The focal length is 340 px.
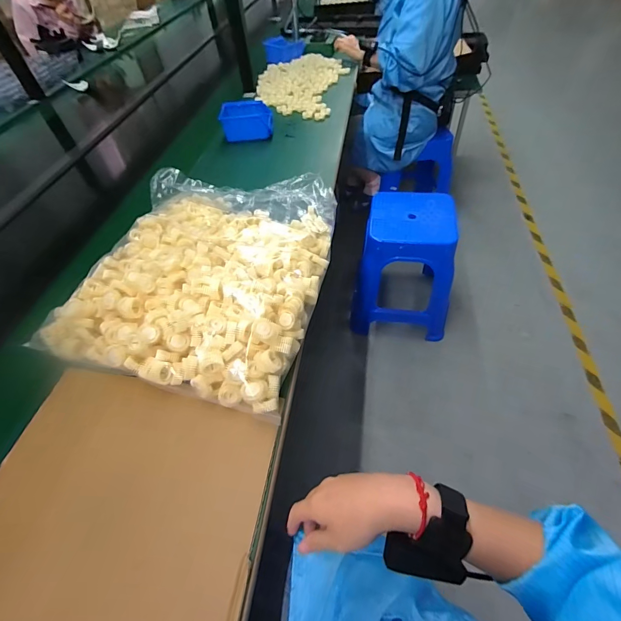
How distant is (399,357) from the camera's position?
1.409 m

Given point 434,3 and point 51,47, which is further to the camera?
point 51,47

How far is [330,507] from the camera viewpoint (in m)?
0.326

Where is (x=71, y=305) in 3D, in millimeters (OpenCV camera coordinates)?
(-368, -8, 525)

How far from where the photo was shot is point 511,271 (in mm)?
1616

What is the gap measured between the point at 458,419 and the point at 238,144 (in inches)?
46.78

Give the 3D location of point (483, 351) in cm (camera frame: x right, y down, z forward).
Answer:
(69.2, 16.4, 136.2)

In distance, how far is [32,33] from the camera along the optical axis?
1895 millimetres

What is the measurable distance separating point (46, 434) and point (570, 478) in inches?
53.19

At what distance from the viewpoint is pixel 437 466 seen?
1139mm

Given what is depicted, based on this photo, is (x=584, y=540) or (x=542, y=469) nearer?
(x=584, y=540)

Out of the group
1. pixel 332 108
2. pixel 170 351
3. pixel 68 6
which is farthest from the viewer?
pixel 68 6

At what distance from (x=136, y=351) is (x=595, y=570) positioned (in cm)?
52.1

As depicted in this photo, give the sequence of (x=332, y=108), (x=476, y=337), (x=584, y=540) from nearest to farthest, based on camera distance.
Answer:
(x=584, y=540) → (x=332, y=108) → (x=476, y=337)

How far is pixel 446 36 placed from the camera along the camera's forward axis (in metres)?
1.224

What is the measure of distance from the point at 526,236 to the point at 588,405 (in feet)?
3.108

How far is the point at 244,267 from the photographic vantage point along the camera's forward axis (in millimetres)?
575

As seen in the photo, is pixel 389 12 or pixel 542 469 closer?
pixel 542 469

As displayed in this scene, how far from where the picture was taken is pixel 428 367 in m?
1.379

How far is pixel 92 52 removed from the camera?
198.7 centimetres

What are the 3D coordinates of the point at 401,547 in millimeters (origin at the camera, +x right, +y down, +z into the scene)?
(82, 214, 307)

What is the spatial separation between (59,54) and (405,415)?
7.765ft

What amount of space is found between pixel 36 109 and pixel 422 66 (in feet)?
5.066
